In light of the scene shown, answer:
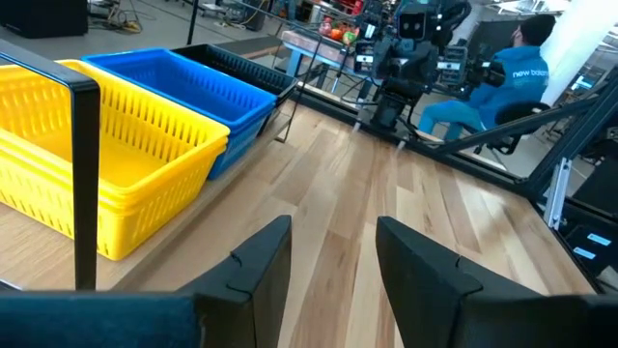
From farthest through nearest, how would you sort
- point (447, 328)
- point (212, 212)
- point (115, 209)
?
point (212, 212) > point (115, 209) > point (447, 328)

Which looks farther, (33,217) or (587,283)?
(587,283)

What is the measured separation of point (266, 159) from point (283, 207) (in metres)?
0.110

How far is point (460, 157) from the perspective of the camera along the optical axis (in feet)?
2.414

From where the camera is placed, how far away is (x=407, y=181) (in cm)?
57.3

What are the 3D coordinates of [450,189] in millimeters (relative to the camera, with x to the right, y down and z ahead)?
(269, 25, 603)

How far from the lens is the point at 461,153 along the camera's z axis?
75.5 centimetres

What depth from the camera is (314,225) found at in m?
0.376

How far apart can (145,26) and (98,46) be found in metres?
0.999

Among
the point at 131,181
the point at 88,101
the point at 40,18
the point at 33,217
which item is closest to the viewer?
the point at 88,101

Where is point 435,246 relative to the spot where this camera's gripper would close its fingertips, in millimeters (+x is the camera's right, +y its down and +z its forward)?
(22, -1, -30)

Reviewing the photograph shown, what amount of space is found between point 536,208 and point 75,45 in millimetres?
3441

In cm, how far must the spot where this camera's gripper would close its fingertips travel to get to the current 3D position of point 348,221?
30.2

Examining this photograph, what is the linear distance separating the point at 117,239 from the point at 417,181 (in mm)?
508

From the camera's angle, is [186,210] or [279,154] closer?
[186,210]

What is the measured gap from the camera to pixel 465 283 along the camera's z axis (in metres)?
0.062

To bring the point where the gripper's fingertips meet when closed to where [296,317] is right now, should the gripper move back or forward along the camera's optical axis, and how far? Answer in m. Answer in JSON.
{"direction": "forward", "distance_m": 0.157}

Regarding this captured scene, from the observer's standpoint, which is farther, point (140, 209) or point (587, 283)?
point (587, 283)

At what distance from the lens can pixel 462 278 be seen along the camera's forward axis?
0.064 meters

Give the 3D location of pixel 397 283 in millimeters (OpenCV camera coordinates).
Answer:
(24, 30, 87)

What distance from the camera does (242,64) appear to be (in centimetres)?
46.8

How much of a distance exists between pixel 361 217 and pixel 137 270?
283 mm

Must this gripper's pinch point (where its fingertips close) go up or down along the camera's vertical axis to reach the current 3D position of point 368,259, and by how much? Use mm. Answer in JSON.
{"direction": "down", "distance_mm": 75}

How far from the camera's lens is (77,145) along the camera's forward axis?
4.45 inches

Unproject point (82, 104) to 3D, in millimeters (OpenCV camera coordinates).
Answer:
(-79, -25, 107)

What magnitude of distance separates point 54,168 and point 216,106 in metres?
0.214

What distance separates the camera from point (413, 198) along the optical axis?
521 mm
